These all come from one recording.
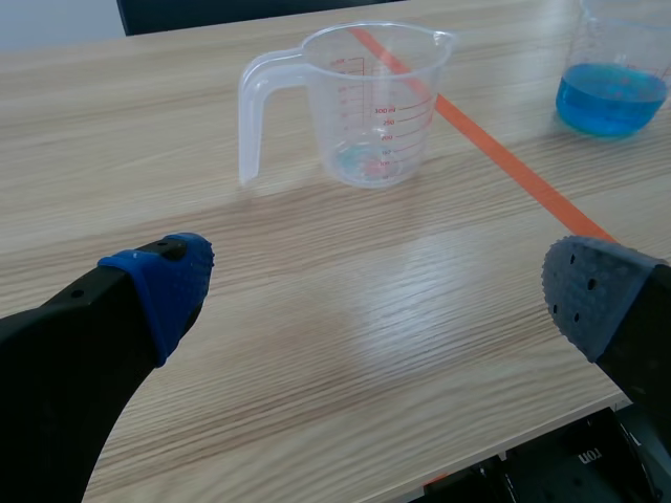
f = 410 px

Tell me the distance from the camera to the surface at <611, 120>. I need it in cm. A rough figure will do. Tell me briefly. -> Roughly 33 centimetres.
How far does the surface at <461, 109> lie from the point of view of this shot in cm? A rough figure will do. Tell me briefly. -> Estimated at 38 centimetres.
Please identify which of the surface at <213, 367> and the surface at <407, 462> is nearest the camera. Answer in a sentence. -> The surface at <407, 462> is closer.
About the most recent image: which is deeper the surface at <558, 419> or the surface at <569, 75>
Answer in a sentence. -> The surface at <569, 75> is more distant.
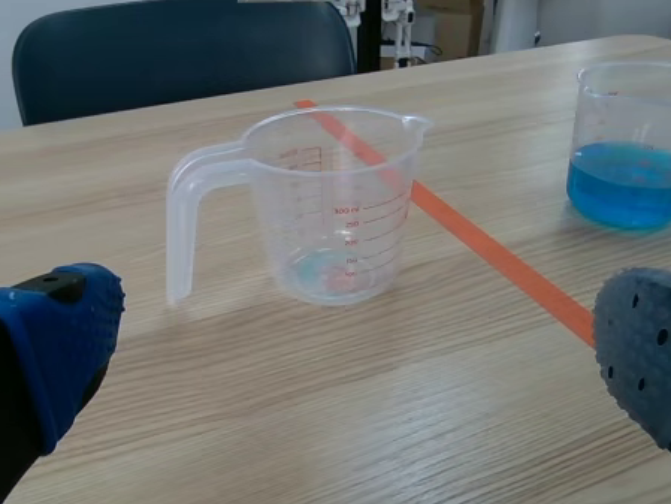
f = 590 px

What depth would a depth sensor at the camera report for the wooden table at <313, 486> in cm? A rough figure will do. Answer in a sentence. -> It's about 23 centimetres away.
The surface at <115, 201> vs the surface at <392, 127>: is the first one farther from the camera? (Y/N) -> Y.
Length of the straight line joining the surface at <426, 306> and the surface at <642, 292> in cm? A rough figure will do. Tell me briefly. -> About 23 centimetres apart.
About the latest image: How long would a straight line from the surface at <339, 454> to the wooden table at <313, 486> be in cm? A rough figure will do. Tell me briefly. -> Straight line: 2 centimetres.
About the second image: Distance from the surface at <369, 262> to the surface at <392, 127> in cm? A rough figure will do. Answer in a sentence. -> I get 7 centimetres.
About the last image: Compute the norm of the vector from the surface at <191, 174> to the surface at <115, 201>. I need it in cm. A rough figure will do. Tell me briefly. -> Best guess: 19 centimetres.
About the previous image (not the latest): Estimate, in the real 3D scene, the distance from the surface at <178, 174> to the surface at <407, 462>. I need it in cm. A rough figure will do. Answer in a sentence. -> That's roughly 26 centimetres.
